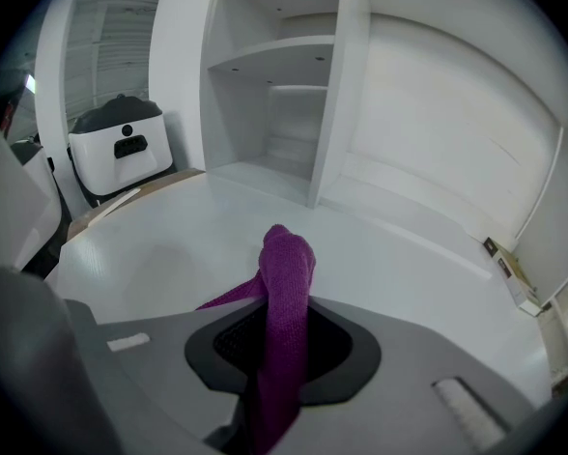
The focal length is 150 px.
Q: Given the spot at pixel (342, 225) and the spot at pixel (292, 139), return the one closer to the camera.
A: The spot at pixel (342, 225)
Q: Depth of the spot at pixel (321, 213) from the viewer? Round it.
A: Around 24 centimetres
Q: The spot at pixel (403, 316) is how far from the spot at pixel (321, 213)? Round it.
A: Around 18 centimetres
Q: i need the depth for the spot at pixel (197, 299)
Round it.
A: Around 11 centimetres
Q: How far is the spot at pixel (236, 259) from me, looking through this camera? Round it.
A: Around 15 centimetres
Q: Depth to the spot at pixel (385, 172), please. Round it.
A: Around 33 centimetres
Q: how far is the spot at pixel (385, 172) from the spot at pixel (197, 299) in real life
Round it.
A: Around 46 centimetres
